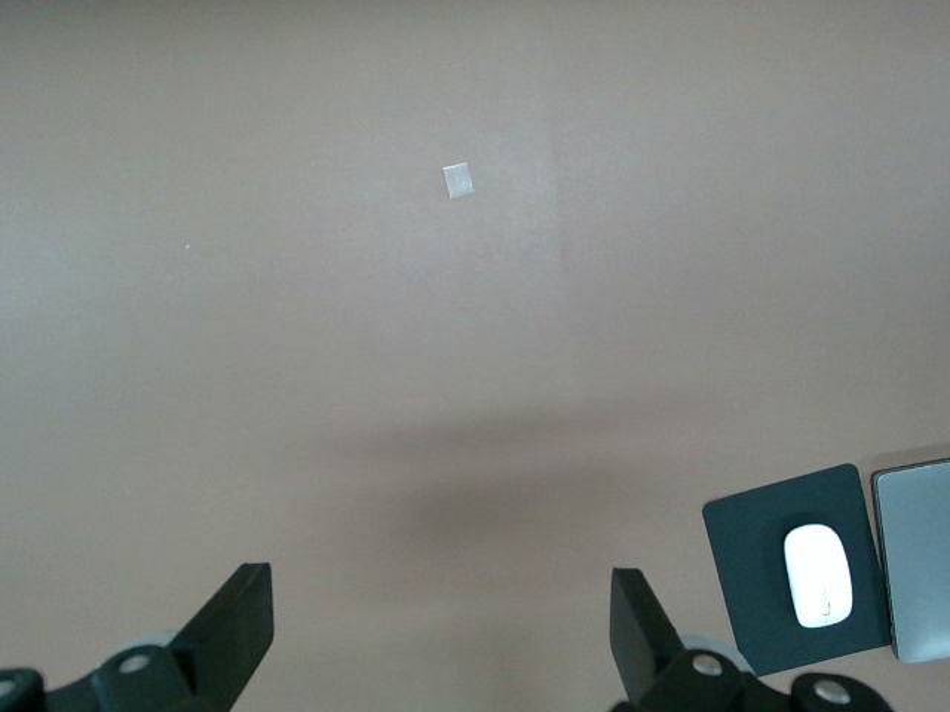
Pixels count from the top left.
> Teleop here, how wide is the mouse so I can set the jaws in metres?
0.060
